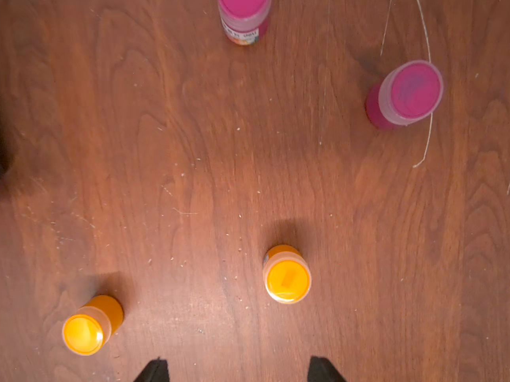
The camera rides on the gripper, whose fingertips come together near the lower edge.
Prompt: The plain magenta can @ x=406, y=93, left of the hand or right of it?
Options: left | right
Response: right

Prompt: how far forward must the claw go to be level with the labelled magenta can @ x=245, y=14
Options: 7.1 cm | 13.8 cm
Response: 13.8 cm

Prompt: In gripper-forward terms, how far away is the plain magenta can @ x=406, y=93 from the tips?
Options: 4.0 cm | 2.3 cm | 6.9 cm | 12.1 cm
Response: 12.1 cm

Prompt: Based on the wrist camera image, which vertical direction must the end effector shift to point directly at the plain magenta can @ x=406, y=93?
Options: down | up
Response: up

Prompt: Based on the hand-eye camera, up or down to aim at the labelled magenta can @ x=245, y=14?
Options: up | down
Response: up

